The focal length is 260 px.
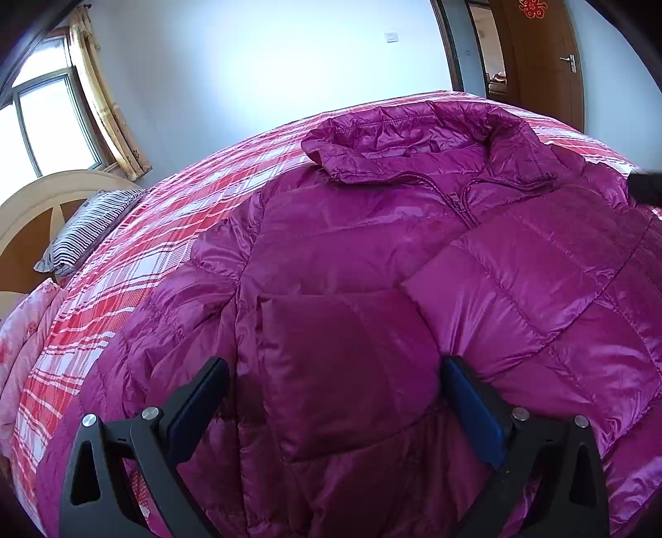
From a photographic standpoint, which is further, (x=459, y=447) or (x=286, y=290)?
(x=286, y=290)

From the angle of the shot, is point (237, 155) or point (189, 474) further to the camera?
point (237, 155)

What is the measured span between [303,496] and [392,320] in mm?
79

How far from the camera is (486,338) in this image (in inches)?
3.58

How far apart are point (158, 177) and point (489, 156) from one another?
2.260m

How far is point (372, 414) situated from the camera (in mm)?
80

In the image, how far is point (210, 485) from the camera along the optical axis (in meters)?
0.073

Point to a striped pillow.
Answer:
(87, 232)

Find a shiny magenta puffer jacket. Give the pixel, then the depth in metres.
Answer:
(372,257), 0.135 metres

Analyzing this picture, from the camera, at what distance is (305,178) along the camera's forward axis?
0.716 feet

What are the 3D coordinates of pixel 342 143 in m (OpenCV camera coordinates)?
(0.009, -0.144, 0.230)

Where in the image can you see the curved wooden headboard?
[46,195]

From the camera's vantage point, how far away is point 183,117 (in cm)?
144.3

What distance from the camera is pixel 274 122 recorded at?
5.296ft

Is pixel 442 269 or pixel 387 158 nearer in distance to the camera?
pixel 442 269

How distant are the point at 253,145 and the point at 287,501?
82.3 centimetres

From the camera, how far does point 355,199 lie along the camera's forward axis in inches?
6.90

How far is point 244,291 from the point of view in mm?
137

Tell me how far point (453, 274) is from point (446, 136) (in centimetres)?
20.5

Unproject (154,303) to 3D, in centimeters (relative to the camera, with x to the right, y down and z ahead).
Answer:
(-13.8, 1.4, 16.1)

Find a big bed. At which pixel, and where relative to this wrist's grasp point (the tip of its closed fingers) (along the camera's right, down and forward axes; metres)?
(137, 265), offset (-0.301, -0.065, 0.173)
